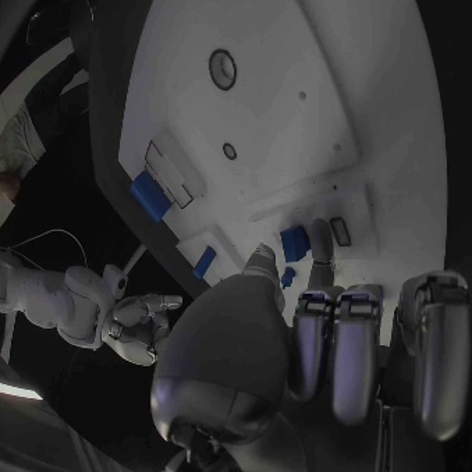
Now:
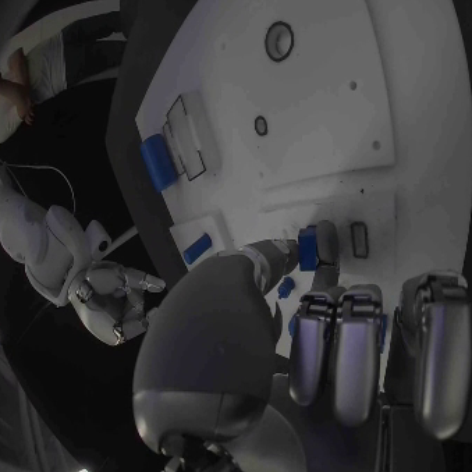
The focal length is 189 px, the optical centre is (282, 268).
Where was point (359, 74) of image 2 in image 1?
[306, 83]
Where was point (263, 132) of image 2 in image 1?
[233, 157]
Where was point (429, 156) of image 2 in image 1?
[394, 141]
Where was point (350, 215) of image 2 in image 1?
[327, 212]
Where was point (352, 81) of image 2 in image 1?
[301, 91]
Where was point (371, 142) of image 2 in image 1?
[332, 146]
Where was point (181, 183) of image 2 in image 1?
[176, 209]
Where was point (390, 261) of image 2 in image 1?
[372, 244]
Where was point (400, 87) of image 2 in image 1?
[352, 78]
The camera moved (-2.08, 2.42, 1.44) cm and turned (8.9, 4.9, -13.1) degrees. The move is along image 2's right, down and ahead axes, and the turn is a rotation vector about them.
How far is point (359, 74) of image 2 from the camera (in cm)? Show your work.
In image 1: (306, 83)
Lens distortion: too large to triangulate
Depth by eye ≈ 7.5 cm
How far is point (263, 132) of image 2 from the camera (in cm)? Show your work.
In image 1: (233, 157)
Lens distortion: too large to triangulate
Depth by eye ≈ 12.4 cm
